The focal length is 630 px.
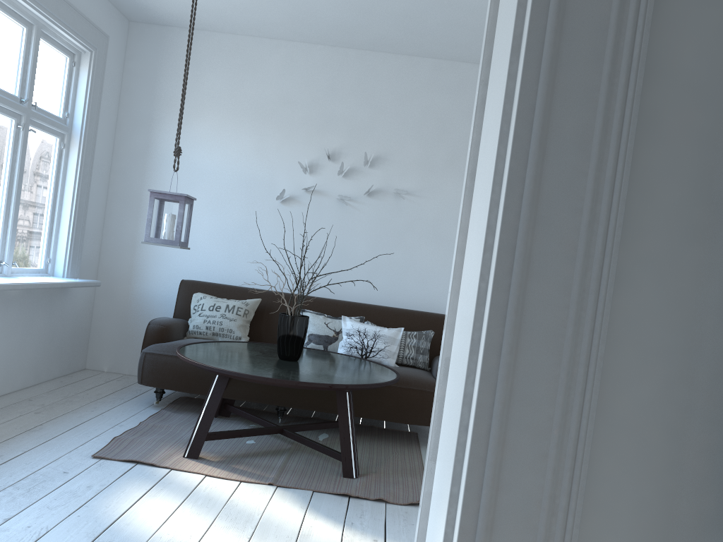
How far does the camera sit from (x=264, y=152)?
4977 millimetres

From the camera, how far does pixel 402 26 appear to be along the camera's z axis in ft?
14.4

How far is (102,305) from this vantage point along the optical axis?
504cm

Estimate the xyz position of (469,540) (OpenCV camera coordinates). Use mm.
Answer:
(161, 385, 934)

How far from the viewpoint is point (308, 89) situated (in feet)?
16.3

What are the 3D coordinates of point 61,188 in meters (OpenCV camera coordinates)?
(-2.10, -0.66, 4.38)

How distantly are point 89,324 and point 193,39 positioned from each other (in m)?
2.43

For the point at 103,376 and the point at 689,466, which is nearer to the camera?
the point at 689,466

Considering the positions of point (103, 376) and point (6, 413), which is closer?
point (6, 413)

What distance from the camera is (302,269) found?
4.98 meters

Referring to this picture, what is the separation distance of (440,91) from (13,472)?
12.6 ft

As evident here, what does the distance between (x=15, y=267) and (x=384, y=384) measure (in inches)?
100

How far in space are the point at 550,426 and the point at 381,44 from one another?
14.3 ft

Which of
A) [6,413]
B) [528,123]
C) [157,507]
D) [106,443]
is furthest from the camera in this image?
[6,413]

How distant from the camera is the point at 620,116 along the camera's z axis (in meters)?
0.91

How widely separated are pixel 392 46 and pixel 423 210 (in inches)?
50.1

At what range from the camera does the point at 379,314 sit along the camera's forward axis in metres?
4.72

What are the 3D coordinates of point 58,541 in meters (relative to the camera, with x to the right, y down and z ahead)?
(-1.06, 0.91, 2.19)

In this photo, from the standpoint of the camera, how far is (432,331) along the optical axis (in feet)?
15.1

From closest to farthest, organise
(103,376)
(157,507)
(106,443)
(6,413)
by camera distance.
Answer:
(157,507)
(106,443)
(6,413)
(103,376)

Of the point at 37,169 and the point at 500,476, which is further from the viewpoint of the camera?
the point at 37,169

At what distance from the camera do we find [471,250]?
1.09 metres

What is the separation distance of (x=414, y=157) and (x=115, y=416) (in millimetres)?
2862
